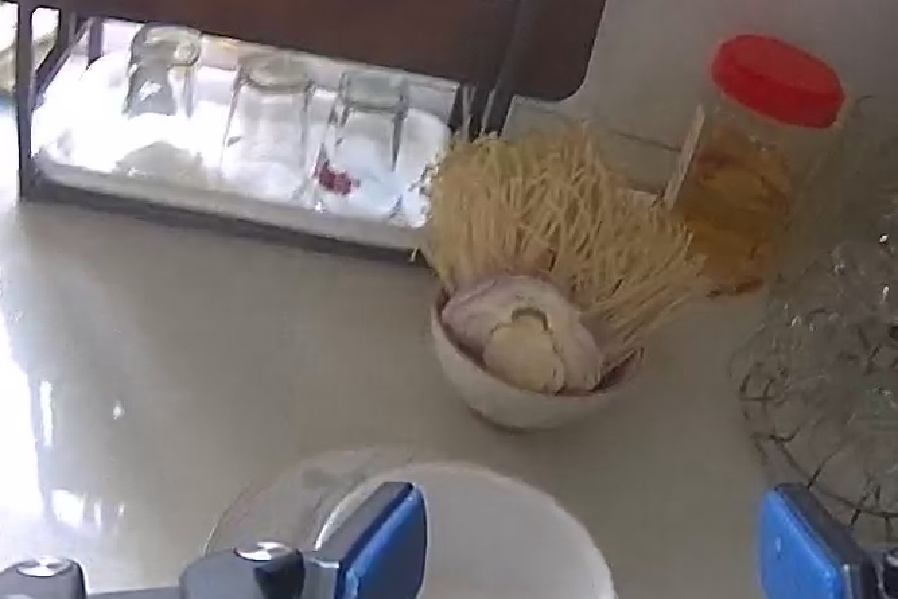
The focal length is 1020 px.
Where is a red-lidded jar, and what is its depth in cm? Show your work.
Pixel: (773, 104)
Endpoints: (687, 139), (800, 188)
Size in the image = √((800 - 687)² + (188 - 139)²) = 123 px
True size ≈ 8.4 cm
Depth = focal length × true size / size in the image = 1020 × 8.4 / 123 = 69.7 cm
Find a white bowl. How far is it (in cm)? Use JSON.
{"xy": [481, 389], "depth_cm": 50.4}
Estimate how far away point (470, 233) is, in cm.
53.2
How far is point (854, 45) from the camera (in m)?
0.708
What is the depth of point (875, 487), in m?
0.589
